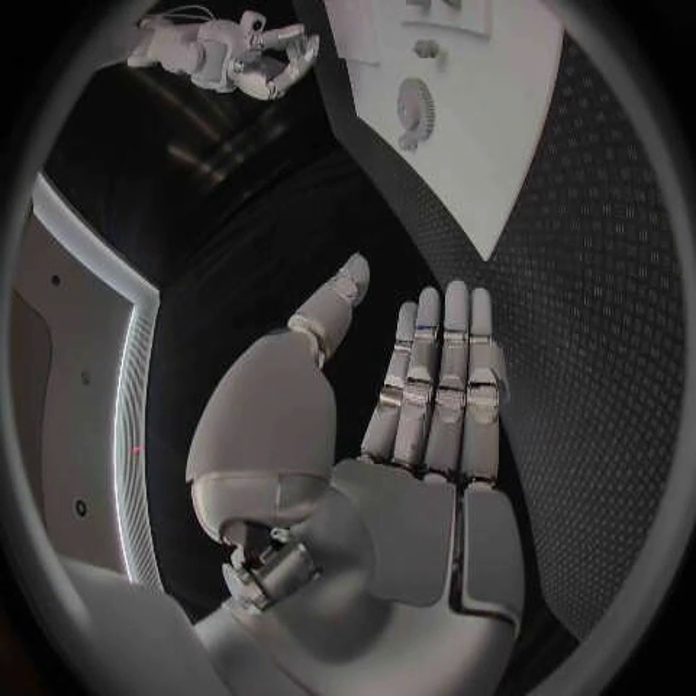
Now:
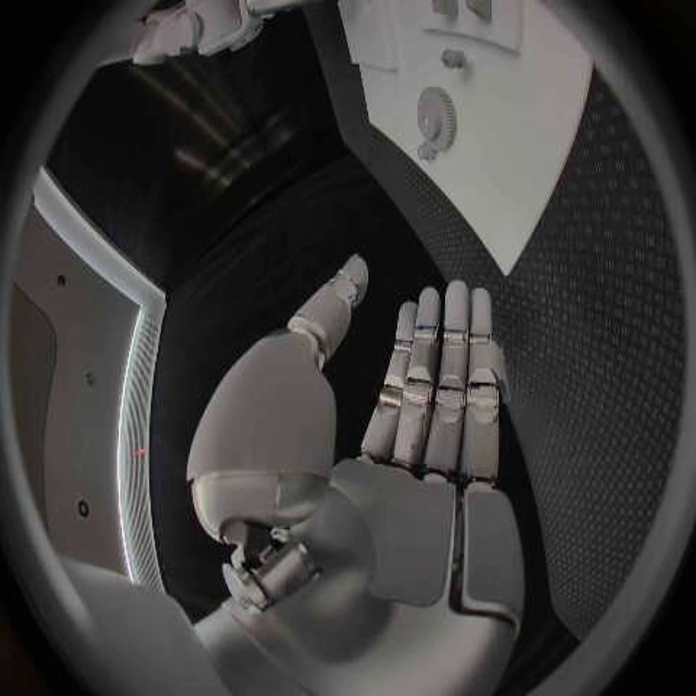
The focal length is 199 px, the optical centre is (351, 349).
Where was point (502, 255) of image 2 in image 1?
[481, 240]
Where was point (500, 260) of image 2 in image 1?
[479, 245]
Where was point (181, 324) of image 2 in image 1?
[176, 320]
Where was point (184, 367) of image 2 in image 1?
[179, 364]
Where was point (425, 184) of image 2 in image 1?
[408, 174]
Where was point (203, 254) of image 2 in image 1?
[196, 250]
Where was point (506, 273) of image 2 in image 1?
[486, 258]
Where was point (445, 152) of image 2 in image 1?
[425, 141]
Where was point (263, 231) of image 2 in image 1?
[255, 226]
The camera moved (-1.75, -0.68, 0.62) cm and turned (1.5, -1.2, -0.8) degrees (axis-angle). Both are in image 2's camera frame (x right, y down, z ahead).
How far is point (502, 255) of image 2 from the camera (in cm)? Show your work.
Same point in image 1: (481, 240)
Lens distortion: too large to triangulate
Depth by eye ≈ 17.0 cm
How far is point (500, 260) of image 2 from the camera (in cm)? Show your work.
Same point in image 1: (479, 245)
Lens distortion: too large to triangulate
Depth by eye ≈ 17.4 cm
